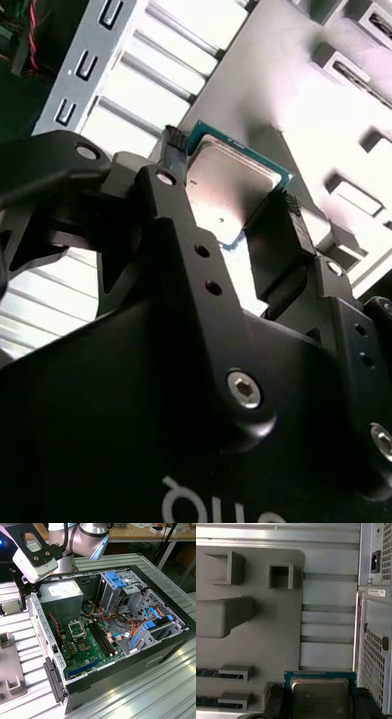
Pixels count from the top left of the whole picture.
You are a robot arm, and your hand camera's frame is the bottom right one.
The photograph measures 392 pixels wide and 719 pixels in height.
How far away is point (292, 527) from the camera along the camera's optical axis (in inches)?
14.58

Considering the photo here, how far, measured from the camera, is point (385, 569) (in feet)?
0.943

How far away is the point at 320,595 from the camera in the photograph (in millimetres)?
377

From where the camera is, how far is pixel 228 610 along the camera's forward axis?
0.253 m

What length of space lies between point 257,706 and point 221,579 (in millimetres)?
168

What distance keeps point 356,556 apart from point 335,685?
0.817 feet

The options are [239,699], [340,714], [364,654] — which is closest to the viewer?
[340,714]

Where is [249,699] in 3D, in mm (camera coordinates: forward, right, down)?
(389, -56, 99)

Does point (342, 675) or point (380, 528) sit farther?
point (380, 528)

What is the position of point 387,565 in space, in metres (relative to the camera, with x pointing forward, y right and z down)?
(0.285, 0.091, -0.054)

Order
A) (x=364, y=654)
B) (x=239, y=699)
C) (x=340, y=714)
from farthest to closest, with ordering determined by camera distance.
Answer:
1. (x=239, y=699)
2. (x=364, y=654)
3. (x=340, y=714)

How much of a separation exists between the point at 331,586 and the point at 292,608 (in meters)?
0.056

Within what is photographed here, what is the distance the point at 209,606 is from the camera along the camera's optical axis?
23.9cm

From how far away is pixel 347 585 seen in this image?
1.224 feet

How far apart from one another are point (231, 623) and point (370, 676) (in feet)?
0.439

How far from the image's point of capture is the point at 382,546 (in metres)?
0.305

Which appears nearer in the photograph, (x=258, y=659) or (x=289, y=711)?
(x=289, y=711)

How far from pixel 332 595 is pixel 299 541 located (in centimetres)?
7.9

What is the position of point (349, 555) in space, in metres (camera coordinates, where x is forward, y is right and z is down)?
(0.369, 0.070, -0.083)

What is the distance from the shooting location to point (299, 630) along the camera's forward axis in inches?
14.90

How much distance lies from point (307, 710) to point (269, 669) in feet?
0.766

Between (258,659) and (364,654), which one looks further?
(258,659)

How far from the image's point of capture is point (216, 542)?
379 mm
